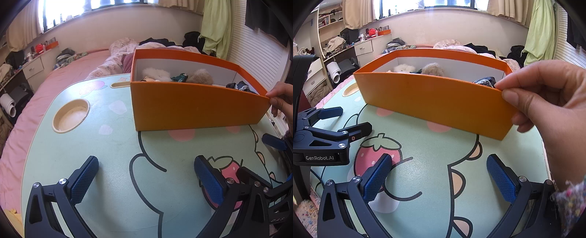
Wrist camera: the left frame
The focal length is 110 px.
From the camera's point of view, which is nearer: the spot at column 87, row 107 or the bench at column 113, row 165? bench at column 113, row 165
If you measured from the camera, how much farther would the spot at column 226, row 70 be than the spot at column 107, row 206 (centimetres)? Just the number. 9.5
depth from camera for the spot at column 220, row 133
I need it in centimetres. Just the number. 13.4
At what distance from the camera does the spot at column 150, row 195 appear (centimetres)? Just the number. 9.2
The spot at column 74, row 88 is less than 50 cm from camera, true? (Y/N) Y
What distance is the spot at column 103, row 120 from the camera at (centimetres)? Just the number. 15.1
